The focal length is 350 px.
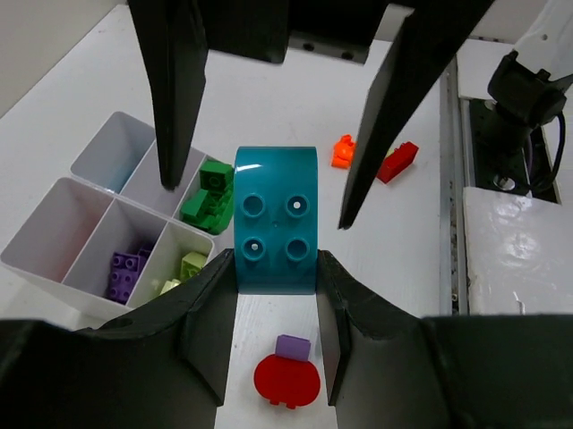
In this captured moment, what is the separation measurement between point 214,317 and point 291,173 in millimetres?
59

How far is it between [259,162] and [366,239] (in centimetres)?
34.1

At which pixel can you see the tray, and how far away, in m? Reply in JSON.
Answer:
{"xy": [54, 259], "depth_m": 0.336}

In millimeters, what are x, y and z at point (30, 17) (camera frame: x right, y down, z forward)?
(-425, -333, 572)

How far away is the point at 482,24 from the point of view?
68.3cm

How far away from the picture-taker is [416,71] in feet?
0.399

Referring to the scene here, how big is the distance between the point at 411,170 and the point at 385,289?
0.199 meters

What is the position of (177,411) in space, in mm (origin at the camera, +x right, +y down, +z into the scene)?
(-24, 41, 74)

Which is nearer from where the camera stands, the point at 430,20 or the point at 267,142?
the point at 430,20

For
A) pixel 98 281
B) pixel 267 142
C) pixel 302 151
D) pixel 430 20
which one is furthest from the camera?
pixel 267 142

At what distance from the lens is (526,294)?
16.18 inches

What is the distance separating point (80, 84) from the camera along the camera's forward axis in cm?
61.1

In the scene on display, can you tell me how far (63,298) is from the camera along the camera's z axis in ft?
1.110

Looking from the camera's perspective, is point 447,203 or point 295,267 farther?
point 447,203

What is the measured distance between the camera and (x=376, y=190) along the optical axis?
1.625ft

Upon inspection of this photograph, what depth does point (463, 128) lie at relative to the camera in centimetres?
56.5

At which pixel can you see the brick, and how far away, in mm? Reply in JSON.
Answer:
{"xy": [275, 223], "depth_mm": 132}

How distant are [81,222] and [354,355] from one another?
0.376 metres

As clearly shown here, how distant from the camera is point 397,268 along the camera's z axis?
430 mm
